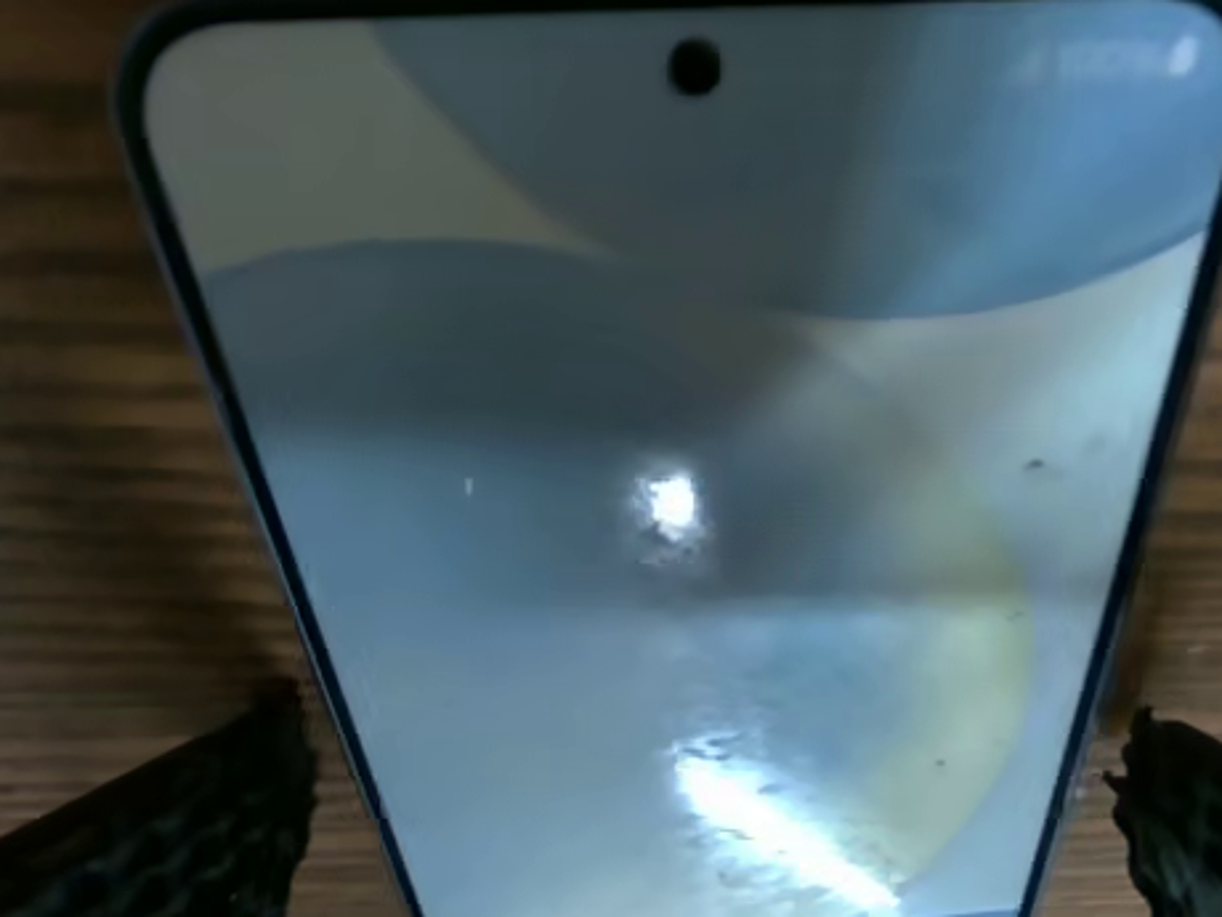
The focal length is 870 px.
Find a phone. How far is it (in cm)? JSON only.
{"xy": [694, 275], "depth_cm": 6.8}
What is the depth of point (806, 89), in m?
0.061
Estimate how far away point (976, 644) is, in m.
0.090
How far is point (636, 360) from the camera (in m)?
0.072
